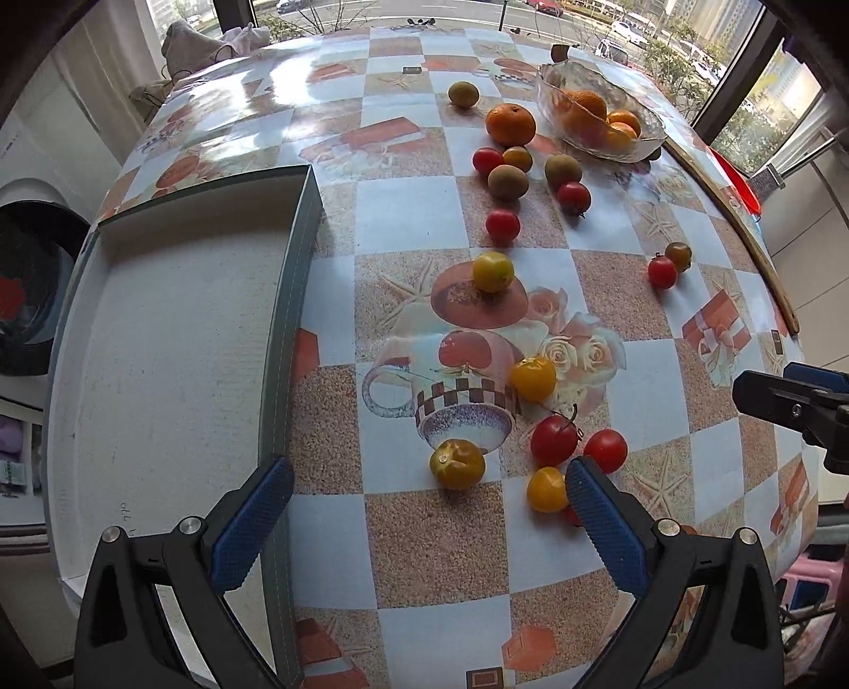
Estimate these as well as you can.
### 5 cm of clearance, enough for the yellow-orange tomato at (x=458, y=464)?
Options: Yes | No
Yes

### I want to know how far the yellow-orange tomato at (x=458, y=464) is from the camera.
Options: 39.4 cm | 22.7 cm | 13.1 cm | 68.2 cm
13.1 cm

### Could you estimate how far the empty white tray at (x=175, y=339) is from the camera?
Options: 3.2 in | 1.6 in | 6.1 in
6.1 in

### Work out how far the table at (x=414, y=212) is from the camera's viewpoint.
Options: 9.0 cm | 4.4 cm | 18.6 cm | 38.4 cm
18.6 cm

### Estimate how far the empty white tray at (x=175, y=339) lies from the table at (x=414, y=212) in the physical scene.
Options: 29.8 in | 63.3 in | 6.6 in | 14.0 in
6.6 in

